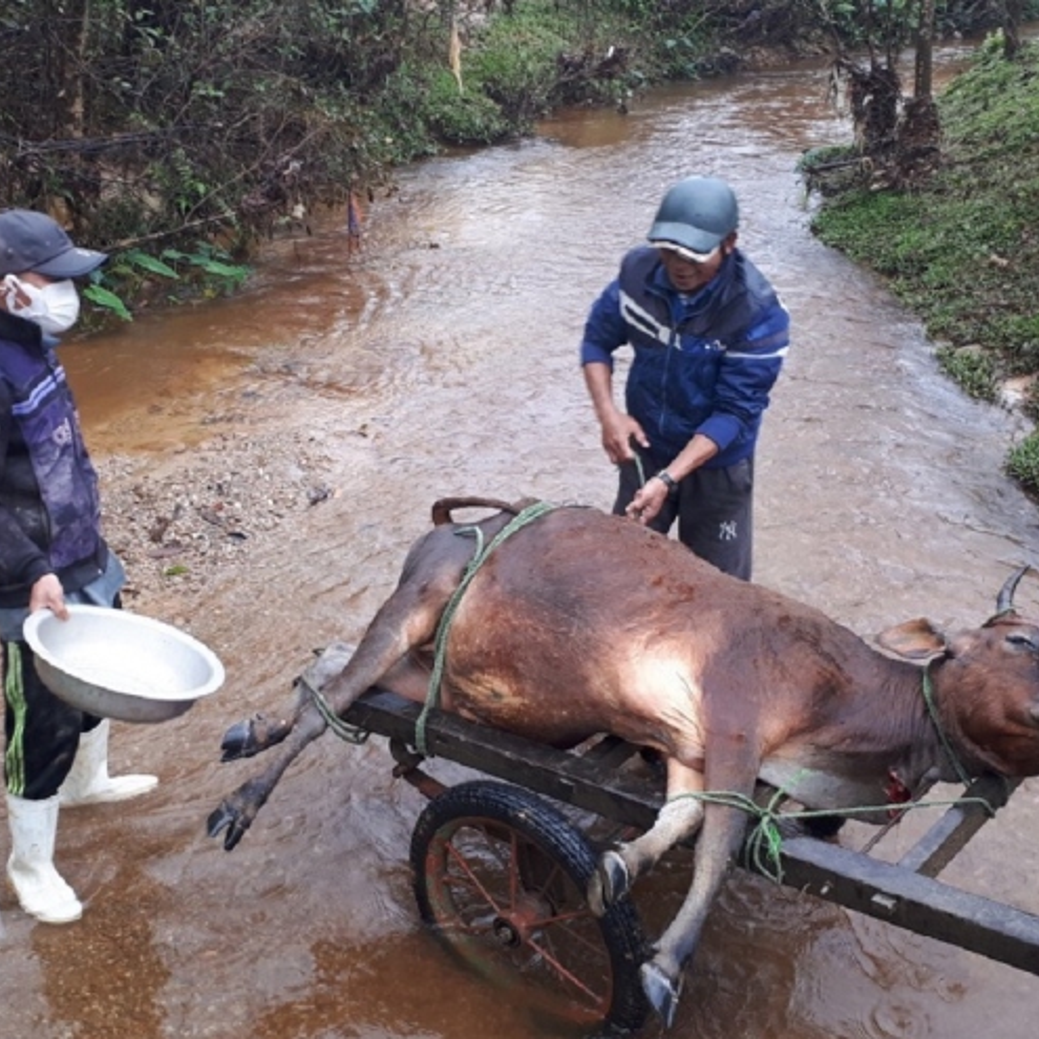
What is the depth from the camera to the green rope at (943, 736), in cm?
322.0
